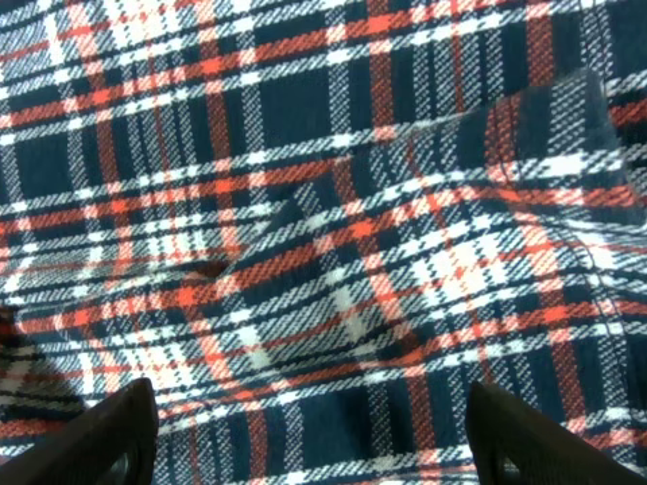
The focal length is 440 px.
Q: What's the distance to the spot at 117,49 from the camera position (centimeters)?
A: 13.4 cm.
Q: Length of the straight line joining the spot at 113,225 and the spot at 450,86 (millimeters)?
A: Around 114 mm, point to point.
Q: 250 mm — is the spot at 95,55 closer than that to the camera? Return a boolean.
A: True
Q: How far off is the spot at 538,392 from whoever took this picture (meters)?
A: 0.112 m from the camera.
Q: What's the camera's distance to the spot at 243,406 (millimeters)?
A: It's about 128 mm away.
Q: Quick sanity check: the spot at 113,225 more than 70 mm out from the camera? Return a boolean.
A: True
